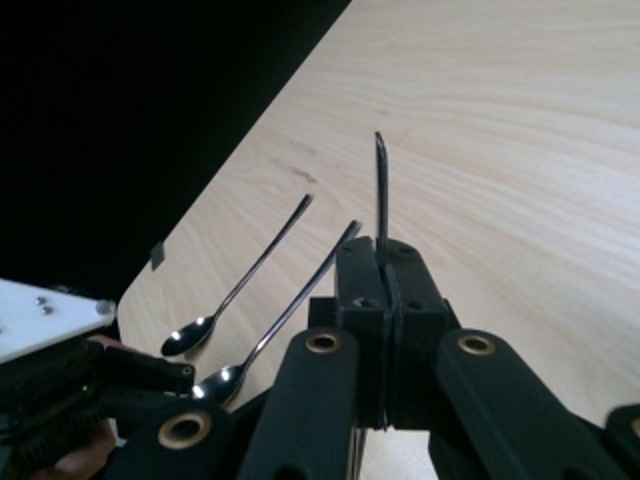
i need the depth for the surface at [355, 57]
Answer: Approx. 462 mm
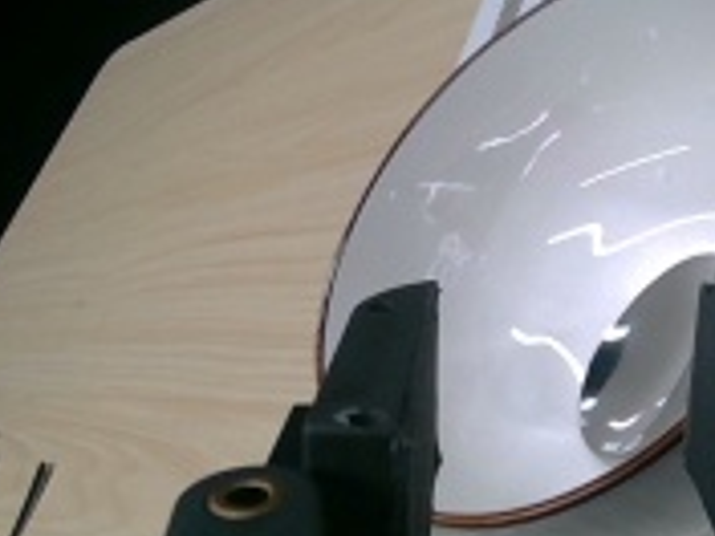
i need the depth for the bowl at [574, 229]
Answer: Approx. 196 mm
